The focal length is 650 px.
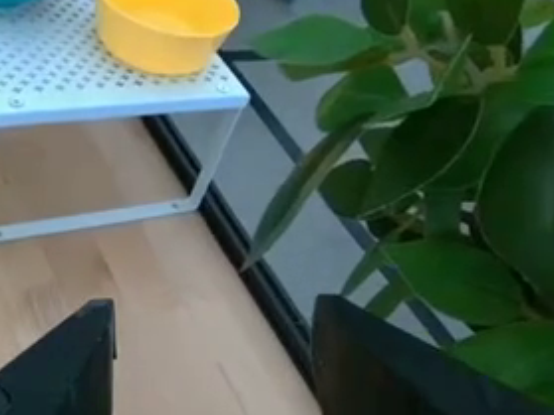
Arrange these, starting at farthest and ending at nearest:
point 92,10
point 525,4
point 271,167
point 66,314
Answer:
point 271,167
point 92,10
point 66,314
point 525,4

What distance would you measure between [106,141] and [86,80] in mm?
174

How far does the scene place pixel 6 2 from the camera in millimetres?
470

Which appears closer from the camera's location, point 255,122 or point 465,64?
point 465,64

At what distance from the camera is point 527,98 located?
128 millimetres

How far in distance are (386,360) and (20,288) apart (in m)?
0.44

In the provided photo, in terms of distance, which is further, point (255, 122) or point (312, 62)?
point (255, 122)

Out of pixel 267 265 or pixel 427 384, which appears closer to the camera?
pixel 427 384

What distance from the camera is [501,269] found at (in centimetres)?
15.5

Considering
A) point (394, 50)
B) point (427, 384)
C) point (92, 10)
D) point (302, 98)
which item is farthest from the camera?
point (302, 98)

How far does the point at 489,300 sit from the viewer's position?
154 millimetres

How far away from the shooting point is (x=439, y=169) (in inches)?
5.38

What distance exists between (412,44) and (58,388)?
0.396ft

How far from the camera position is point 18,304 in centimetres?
46.1

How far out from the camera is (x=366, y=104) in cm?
15.8

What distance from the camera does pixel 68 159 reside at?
0.59 meters

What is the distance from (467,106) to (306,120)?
2.31 metres

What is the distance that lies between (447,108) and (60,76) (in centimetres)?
37.1

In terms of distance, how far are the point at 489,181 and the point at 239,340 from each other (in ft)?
1.37

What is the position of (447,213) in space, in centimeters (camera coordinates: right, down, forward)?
(3.8, 0.1, 15.9)

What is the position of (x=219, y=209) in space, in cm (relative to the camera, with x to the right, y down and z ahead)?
(-5.6, 0.2, 60.1)

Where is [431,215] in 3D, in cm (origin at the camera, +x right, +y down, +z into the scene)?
(3.5, 0.2, 15.9)

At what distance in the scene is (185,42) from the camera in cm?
47.7
